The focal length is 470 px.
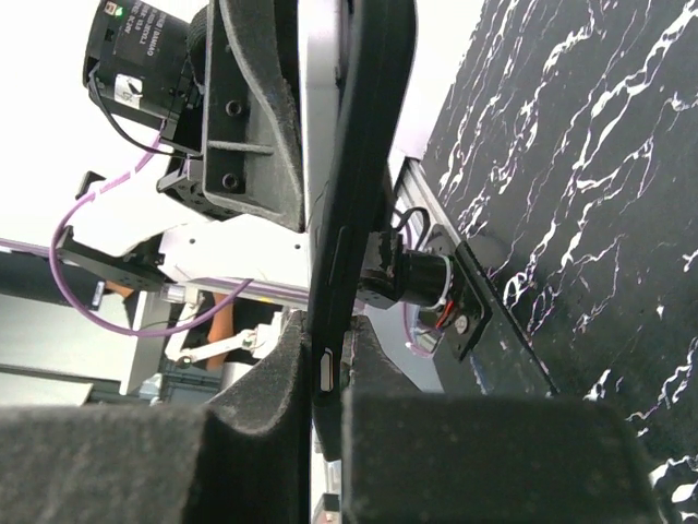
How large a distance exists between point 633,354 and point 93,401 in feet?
11.02

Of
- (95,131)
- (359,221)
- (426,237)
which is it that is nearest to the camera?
(359,221)

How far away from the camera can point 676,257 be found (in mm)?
274

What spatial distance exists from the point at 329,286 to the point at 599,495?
0.08m

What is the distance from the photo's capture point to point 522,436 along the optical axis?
0.106 ft

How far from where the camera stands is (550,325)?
36.9cm

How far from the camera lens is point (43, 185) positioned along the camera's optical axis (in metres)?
0.76

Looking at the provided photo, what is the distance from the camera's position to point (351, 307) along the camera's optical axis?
114 mm

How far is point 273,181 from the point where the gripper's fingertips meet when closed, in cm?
7.1

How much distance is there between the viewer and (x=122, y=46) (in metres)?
0.25

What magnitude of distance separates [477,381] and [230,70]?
362 millimetres

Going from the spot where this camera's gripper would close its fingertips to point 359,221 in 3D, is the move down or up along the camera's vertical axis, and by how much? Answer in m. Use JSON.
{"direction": "up", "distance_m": 0.028}

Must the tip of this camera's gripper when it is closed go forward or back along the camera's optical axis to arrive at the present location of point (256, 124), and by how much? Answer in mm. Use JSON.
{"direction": "forward", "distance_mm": 53}

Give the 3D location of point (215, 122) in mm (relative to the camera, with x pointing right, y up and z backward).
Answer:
(-57, 60, -204)

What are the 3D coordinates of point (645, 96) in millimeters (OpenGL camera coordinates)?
(207, 116, -324)

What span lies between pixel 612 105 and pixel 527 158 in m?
0.10

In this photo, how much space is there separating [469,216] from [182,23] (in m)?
0.38

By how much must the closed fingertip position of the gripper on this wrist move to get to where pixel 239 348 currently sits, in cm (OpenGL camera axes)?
(-34.8, -26.0, -137.9)

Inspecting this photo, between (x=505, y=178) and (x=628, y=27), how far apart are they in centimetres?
16.8

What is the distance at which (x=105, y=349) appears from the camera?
3.23m

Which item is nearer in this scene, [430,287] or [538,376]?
[538,376]

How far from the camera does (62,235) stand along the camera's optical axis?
465 mm

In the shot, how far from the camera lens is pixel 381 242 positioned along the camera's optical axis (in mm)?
496

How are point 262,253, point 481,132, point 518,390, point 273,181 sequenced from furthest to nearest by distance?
point 481,132 → point 262,253 → point 518,390 → point 273,181

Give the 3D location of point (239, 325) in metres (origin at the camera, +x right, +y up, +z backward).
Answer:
(-0.359, -0.210, -1.560)

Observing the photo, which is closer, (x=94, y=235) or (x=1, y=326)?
(x=94, y=235)
